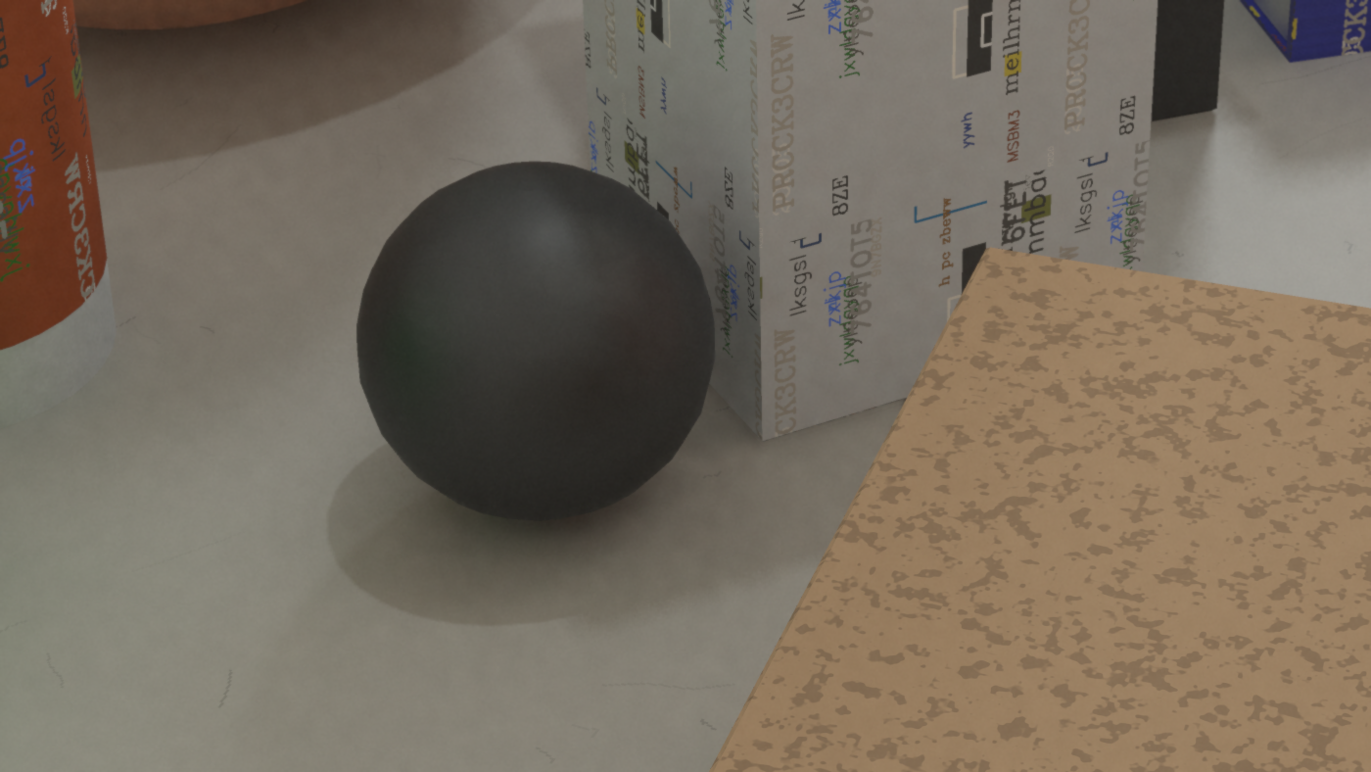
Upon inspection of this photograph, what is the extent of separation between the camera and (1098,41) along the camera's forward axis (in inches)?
22.79

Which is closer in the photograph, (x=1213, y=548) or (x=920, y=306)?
(x=1213, y=548)

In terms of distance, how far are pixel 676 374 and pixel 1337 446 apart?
0.134m

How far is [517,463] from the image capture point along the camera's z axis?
0.544 metres

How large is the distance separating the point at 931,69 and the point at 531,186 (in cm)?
6.8

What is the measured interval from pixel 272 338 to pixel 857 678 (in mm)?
236

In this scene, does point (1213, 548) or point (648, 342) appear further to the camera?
point (648, 342)

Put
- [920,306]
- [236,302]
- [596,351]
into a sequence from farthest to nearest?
[236,302]
[920,306]
[596,351]

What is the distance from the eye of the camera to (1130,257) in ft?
1.988

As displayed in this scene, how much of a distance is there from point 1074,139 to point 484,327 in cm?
11.1

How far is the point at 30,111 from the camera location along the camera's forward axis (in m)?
0.576

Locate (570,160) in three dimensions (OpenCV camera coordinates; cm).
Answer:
(-2.2, -4.2, 66.9)

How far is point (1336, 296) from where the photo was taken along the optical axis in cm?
62.3

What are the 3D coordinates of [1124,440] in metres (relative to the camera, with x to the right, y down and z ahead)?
(0.055, 0.007, 0.445)

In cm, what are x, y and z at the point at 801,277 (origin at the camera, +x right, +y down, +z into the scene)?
(1.9, -1.7, 57.5)

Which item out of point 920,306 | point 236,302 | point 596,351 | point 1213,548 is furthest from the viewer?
point 236,302

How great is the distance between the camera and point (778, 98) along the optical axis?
0.555 m

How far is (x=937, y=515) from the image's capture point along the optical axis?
432 millimetres

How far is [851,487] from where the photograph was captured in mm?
579

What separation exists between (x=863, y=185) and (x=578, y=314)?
60 mm

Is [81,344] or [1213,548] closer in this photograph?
[1213,548]

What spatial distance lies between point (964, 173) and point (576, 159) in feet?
0.365

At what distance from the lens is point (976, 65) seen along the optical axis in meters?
0.570
